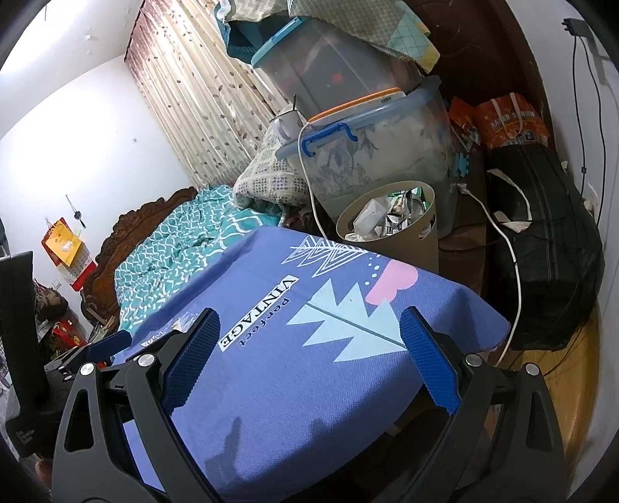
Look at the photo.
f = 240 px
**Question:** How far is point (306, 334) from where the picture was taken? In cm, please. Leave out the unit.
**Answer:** 27.4

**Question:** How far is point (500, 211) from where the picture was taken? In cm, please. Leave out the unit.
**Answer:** 51.4

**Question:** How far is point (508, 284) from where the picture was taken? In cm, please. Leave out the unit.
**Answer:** 41.2

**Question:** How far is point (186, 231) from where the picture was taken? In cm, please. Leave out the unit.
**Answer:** 180.4

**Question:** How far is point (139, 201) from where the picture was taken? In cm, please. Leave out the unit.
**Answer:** 197.1

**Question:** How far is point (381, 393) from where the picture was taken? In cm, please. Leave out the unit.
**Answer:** 17.2

